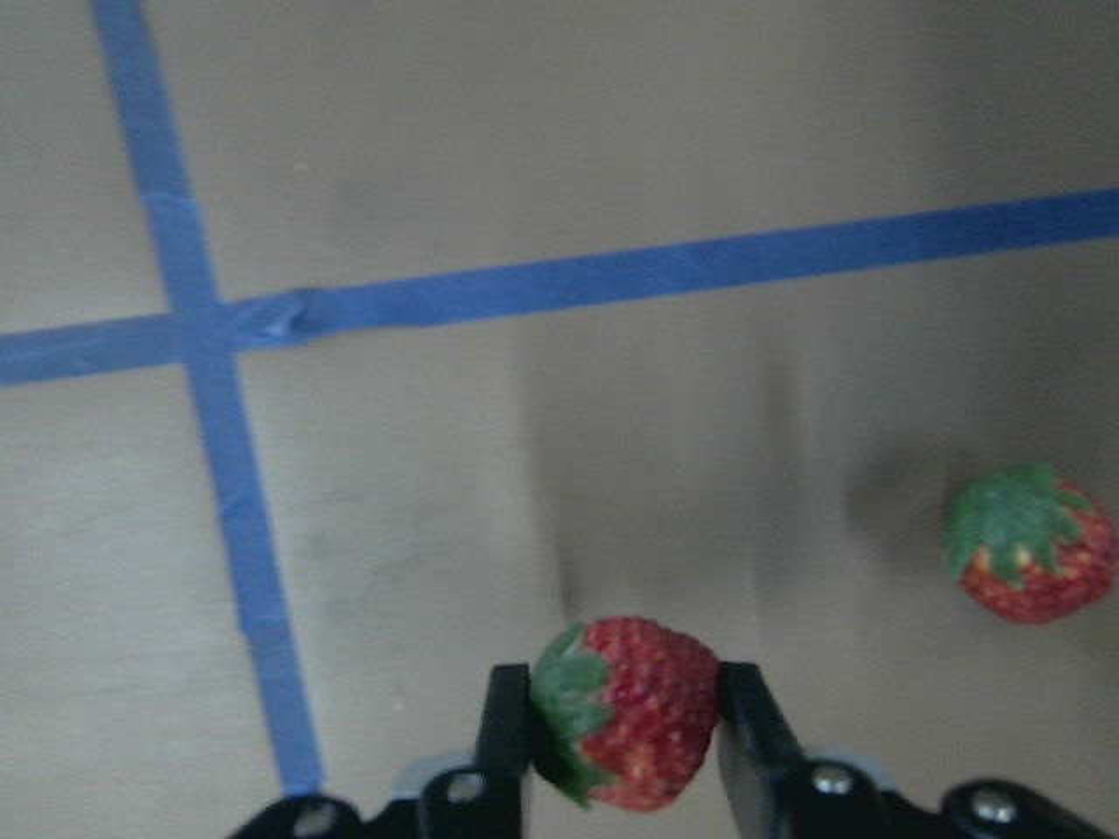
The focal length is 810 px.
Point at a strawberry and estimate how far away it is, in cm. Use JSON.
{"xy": [623, 686], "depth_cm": 13.0}
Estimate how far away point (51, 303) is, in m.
0.16
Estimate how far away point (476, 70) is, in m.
0.15
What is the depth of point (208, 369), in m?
0.16
